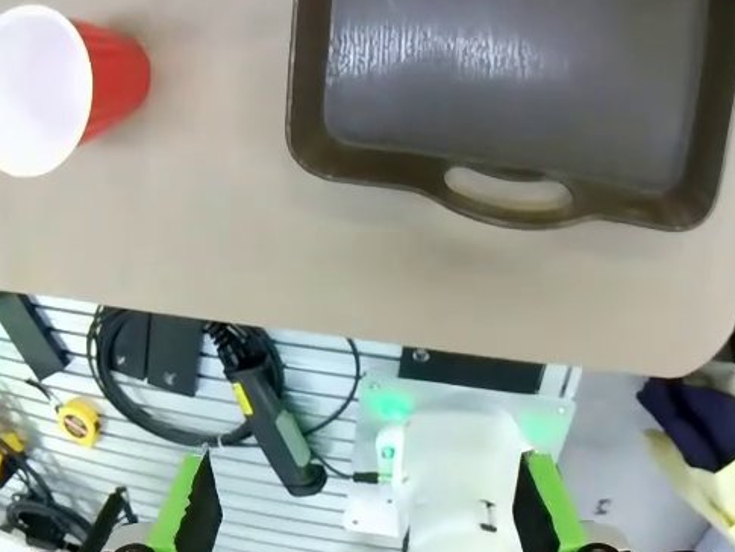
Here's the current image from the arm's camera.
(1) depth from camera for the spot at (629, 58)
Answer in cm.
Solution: Roughly 31.2 cm.
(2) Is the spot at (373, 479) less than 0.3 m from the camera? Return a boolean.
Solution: False
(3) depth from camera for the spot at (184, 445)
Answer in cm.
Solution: Roughly 64.1 cm.
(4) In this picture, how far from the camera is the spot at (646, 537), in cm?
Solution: Roughly 142.7 cm.
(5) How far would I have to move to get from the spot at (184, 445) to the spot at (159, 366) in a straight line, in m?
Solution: Roughly 0.119 m.
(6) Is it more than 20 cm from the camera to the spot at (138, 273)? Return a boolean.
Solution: True
